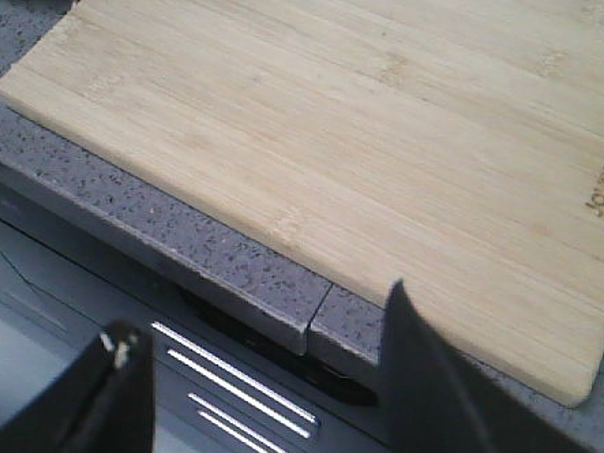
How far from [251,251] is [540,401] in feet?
0.468

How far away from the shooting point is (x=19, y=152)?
0.356 metres

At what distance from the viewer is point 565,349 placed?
29.8 centimetres

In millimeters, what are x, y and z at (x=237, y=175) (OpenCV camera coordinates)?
(-32, -26, 334)

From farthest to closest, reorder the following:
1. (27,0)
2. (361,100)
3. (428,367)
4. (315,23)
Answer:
1. (27,0)
2. (315,23)
3. (361,100)
4. (428,367)

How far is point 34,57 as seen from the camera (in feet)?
1.199

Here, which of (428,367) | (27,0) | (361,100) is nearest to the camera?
(428,367)

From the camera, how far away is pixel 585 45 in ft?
1.228

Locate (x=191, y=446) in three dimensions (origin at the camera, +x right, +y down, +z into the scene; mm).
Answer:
(-177, 349, 1089)

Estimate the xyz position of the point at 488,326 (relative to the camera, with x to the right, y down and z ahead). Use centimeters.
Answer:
(8.0, 4.3, 30.1)

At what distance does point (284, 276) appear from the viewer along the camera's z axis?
0.326 m

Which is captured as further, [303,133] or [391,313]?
[303,133]

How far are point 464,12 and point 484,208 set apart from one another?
12.8 cm

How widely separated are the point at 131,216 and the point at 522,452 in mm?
289

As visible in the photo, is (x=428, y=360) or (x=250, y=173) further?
(x=250, y=173)

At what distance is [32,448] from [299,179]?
26.4 centimetres

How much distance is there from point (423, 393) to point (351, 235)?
23.1 cm

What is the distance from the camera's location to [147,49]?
371 mm

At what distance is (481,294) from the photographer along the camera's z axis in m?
0.308

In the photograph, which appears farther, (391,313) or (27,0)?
(27,0)

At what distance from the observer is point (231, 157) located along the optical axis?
0.338 meters

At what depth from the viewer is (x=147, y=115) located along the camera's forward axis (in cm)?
34.9

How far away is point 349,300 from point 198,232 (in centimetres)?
8.2
